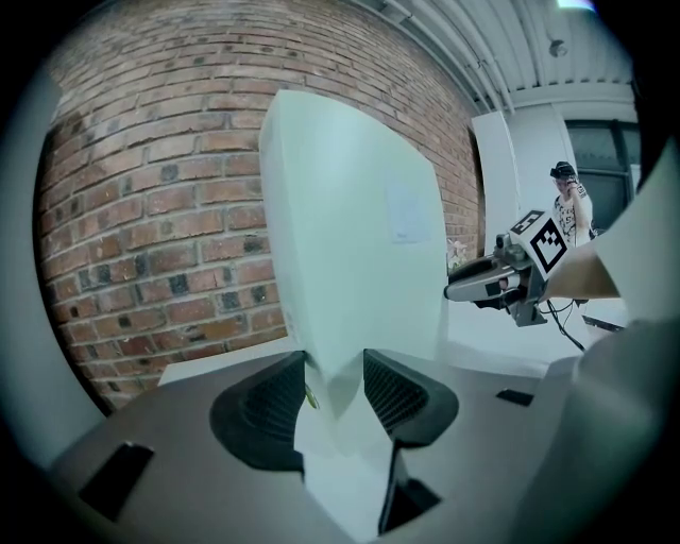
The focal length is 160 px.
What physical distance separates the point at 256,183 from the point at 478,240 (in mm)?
1507

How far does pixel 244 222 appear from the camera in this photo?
0.304m

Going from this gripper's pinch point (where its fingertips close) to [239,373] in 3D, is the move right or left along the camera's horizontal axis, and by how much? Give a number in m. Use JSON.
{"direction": "left", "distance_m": 0.052}

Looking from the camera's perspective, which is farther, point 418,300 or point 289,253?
point 418,300

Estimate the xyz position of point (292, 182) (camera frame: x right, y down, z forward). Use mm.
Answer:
(-26, -52, 84)

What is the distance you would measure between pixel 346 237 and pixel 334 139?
0.074 m

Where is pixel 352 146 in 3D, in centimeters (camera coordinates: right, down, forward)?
(1.1, -9.6, 10.2)

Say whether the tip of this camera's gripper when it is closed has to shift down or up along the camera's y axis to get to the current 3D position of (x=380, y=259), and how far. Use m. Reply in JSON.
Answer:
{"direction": "up", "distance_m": 0.063}

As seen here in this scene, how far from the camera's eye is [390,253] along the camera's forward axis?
0.119 m

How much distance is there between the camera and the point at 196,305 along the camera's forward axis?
0.903ft

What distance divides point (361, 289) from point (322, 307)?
1.16 inches

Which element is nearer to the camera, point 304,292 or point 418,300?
point 304,292

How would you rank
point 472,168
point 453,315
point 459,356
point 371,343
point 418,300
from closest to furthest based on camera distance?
1. point 371,343
2. point 418,300
3. point 459,356
4. point 453,315
5. point 472,168

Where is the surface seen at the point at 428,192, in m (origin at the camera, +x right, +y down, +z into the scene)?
(0.103, -0.091, 0.157)

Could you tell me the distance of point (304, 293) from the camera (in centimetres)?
9.0

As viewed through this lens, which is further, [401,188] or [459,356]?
[459,356]

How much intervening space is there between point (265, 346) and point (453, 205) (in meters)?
1.047

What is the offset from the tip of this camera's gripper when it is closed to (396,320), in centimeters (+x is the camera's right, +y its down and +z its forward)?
(4.0, -1.4, 1.4)

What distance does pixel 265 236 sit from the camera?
0.330 m

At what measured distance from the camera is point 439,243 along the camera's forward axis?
0.553 feet

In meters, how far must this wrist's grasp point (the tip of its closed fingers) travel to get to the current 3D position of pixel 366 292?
0.041

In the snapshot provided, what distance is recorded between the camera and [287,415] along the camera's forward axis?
2.82 inches

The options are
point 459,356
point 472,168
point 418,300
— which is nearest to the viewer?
point 418,300

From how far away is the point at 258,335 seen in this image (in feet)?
1.163

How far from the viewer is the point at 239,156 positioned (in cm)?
26.8

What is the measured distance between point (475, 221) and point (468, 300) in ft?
4.053

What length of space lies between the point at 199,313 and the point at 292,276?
34.3cm
